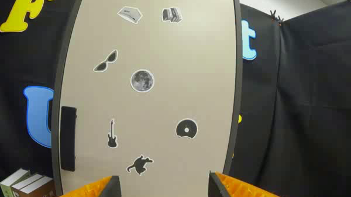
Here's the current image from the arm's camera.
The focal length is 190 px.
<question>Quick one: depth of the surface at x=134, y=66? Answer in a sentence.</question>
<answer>I'd say 352 mm.</answer>
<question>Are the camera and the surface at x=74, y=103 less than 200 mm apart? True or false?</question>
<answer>false</answer>
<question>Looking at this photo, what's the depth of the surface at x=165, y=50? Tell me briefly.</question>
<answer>About 363 mm.</answer>
